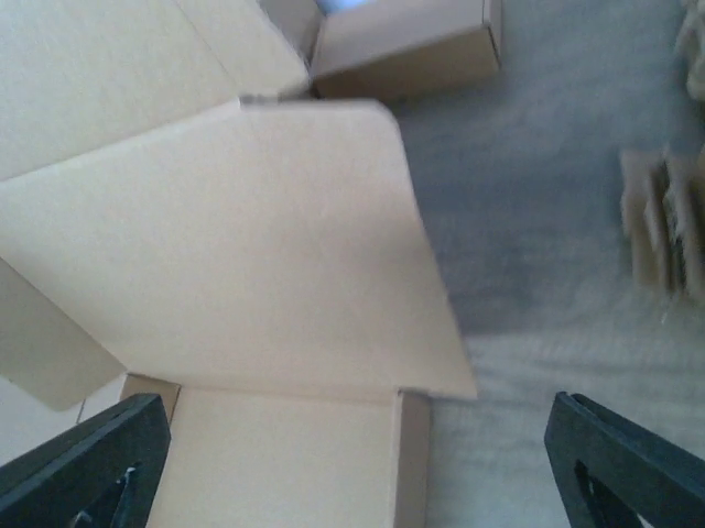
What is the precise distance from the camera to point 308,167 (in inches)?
6.39

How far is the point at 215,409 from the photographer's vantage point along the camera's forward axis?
15.52 inches

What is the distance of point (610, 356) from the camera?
0.265 m

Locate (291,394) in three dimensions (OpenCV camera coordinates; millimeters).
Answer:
(-48, 106, 348)

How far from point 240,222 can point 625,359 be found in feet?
0.788

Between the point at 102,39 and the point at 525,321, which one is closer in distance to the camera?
the point at 102,39

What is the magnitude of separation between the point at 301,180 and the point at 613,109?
28.6 centimetres

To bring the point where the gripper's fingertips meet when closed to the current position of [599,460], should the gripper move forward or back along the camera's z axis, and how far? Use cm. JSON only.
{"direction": "back", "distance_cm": 2.1}

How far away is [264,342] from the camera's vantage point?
0.267m

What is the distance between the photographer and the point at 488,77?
0.397 meters

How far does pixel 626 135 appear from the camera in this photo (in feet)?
1.030

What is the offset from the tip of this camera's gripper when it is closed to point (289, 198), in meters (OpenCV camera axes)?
(-0.027, -0.061, 0.081)

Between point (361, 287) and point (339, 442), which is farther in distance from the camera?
point (339, 442)

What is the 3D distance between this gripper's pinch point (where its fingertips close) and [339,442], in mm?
252

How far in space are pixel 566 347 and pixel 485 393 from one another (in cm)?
6.1

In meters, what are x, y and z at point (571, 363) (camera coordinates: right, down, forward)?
(0.142, 0.064, 0.274)

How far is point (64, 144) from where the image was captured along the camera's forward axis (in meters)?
0.197

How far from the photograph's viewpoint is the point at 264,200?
0.594ft

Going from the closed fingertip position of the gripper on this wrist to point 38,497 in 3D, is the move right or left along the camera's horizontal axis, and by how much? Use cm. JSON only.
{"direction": "left", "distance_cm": 4.4}

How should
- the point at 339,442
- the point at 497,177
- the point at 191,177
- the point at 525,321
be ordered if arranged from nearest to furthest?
the point at 191,177
the point at 525,321
the point at 339,442
the point at 497,177

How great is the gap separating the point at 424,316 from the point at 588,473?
121 mm

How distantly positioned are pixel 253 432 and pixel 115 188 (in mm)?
242

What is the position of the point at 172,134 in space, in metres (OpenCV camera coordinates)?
(-0.072, -0.053, 0.174)

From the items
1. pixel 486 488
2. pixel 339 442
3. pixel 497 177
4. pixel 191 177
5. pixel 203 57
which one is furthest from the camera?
pixel 497 177

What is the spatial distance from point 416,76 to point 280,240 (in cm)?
29.3

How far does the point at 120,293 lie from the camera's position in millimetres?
276

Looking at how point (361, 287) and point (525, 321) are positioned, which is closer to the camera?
point (361, 287)
